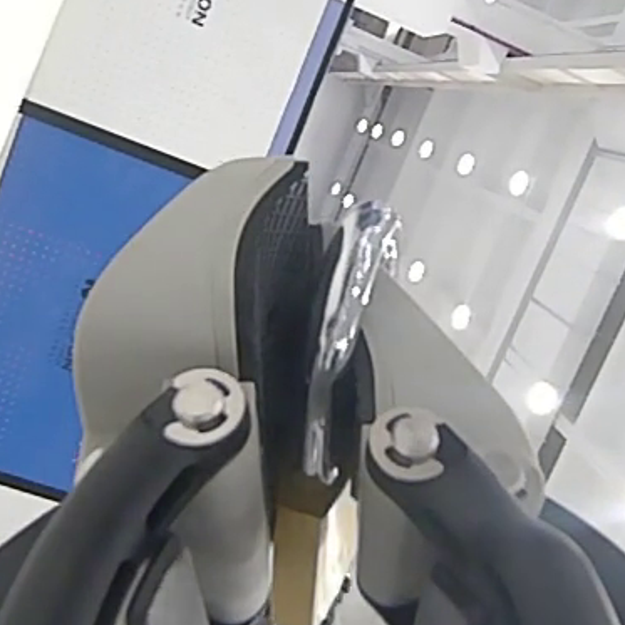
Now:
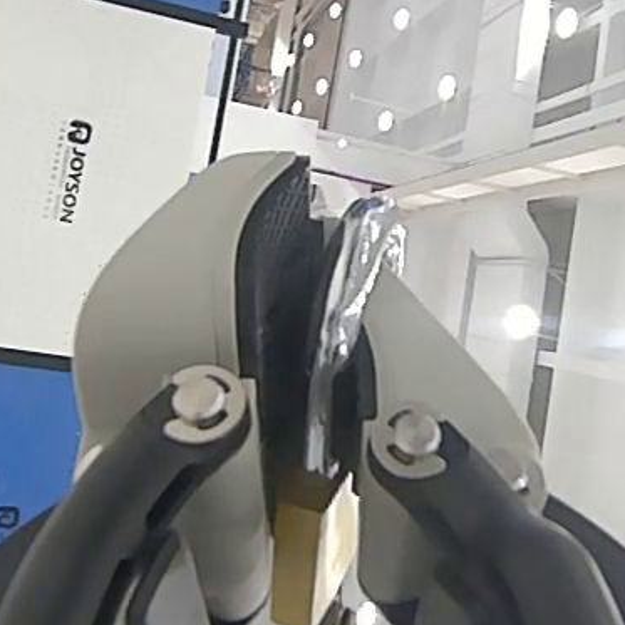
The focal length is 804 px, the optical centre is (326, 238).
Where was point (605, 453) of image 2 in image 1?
out of view
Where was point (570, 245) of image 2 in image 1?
out of view
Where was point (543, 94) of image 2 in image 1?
out of view
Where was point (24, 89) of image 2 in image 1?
out of view
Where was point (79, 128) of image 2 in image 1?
out of view
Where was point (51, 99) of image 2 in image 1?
out of view
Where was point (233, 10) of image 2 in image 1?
out of view
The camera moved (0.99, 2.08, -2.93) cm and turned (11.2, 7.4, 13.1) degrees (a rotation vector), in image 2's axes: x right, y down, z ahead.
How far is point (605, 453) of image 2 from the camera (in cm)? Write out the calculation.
Match in image 1: out of view, so can't triangulate
Estimated depth ≈ 869.2 cm
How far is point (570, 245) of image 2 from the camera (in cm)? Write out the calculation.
Match in image 1: out of view, so can't triangulate
Estimated depth ≈ 946.5 cm
